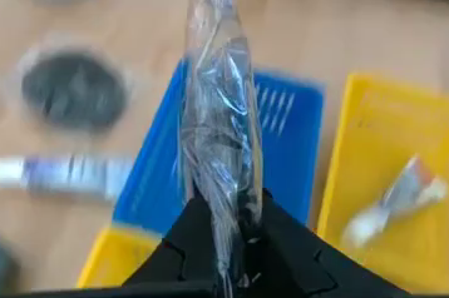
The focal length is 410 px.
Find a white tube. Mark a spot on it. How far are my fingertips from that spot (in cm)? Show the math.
Where the fingertips would meet: at (232, 207), depth ≈ 11.0 cm
White tube: at (62, 173), depth ≈ 29.9 cm
Ahead = object depth - fingertip depth = 29.9 - 11.0 = 18.9 cm
Right of the fingertips ≈ -10.8 cm
Down from the fingertips ≈ 0.8 cm
Total distance = √(ahead² + right² + down²) = √(18.9² + (-10.8)² + 0.8²) = 21.8 cm
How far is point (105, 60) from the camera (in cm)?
38.8
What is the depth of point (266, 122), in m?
0.34
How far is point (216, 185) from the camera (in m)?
0.09
